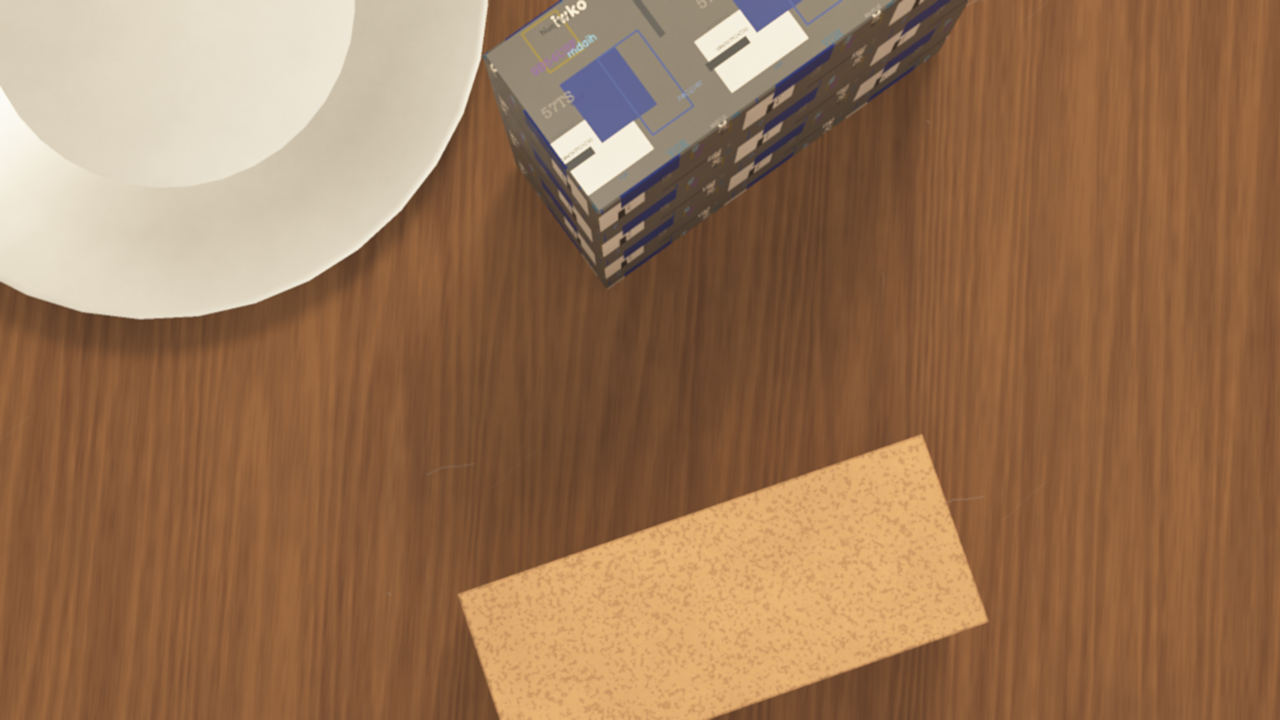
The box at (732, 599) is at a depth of thirty-two inches.
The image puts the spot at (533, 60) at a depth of twenty-eight inches.
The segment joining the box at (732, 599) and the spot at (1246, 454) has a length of ten inches.
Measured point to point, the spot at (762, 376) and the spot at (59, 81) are twelve inches apart.
